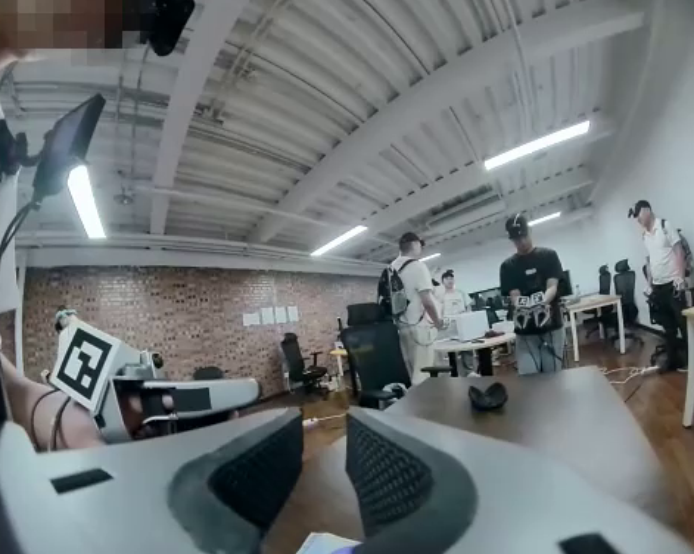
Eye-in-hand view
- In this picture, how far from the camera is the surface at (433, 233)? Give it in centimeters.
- Around 431.9 centimeters.
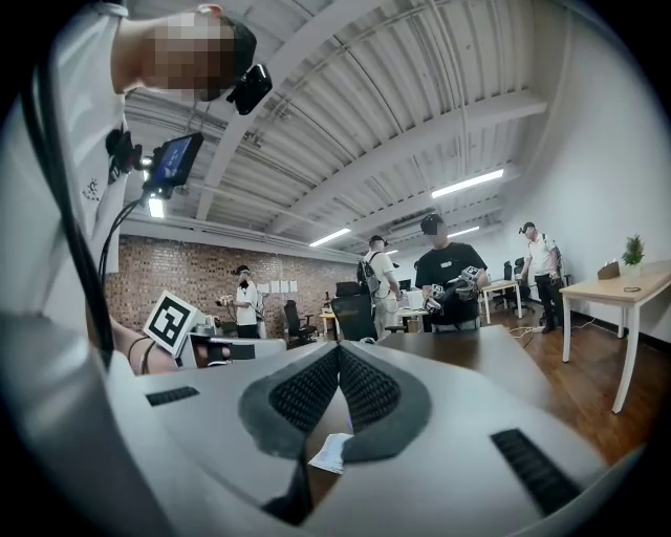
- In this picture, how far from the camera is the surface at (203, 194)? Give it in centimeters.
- Around 174.7 centimeters.
